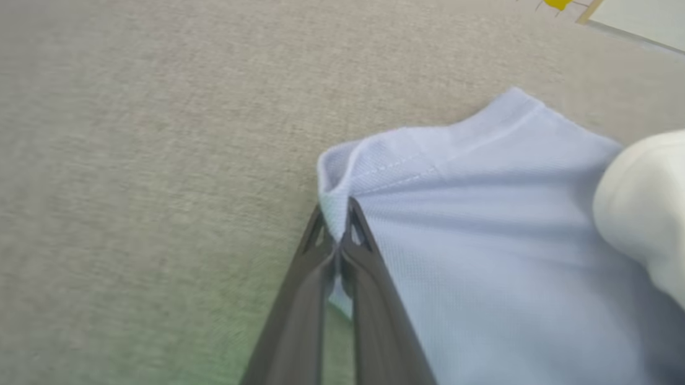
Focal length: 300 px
Range to the spot at pixel (593, 184)?
approximately 14.9 centimetres
Range to the spot at pixel (431, 327)?
approximately 11.1 centimetres
Range to the spot at pixel (150, 8)?
approximately 16.9 centimetres
Range to the spot at pixel (536, 111)?
approximately 16.2 centimetres
